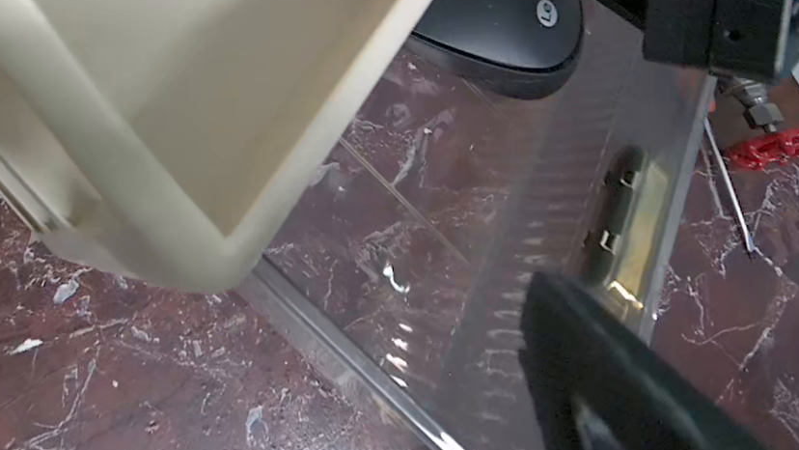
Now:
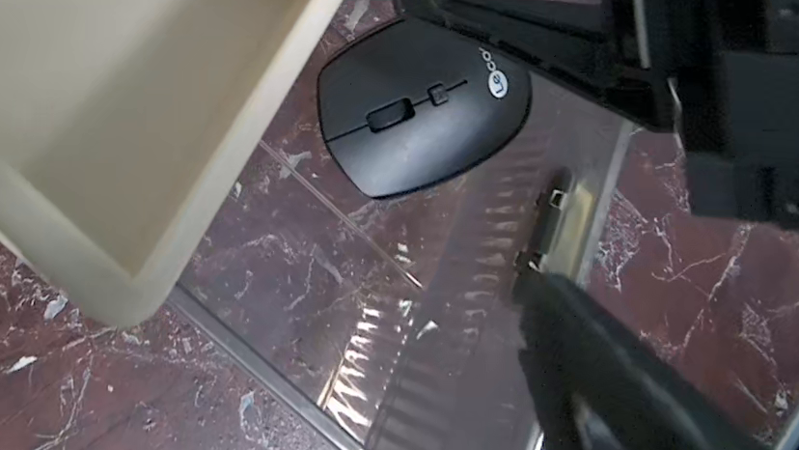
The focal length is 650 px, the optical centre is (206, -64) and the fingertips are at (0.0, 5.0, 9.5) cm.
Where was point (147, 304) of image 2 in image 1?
[235, 268]
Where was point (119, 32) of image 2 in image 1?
out of view
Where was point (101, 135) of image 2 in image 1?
[183, 89]
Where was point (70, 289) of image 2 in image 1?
[149, 249]
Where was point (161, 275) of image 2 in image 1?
[256, 241]
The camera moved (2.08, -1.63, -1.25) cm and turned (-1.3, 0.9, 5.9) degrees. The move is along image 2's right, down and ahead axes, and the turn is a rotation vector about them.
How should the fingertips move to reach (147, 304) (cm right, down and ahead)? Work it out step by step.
Same point in image 1: (235, 268)
Lens distortion: small
Without the rotation = (235, 268) rotated by (1.3, -0.9, -5.9) degrees = (257, 245)
Parallax in x = 257 - 147 = 110 px
Pixels from centre = 257 - 206 = 51 px
Depth = (focal length · move right - pixels from centre · move ahead) / parallax = (650 · 2.08 - 51 · (-1.25)) / 110 = (1352 - (-63.75)) / 110 = 1415.75 / 110 = 12.9 cm
Right of the camera ≈ -1.2 cm
Down from the camera ≈ 6.9 cm
From the fingertips = (right, down, depth) - fingertips = (-1.2, 6.9, 12.9) - (0.0, 5.0, 9.5) = (-1.2, 1.9, 3.4) cm
Between the fingers? no
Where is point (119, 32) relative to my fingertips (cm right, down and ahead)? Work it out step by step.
Same point in image 1: out of view, so can't triangulate
Depth by eye ≈ 16.8 cm
Right of the camera ≈ -2.3 cm
Down from the camera ≈ 2.3 cm
From the fingertips = (right, down, depth) - fingertips = (-2.3, 2.3, 16.8) - (0.0, 5.0, 9.5) = (-2.3, -2.7, 7.3) cm
Between the fingers? no
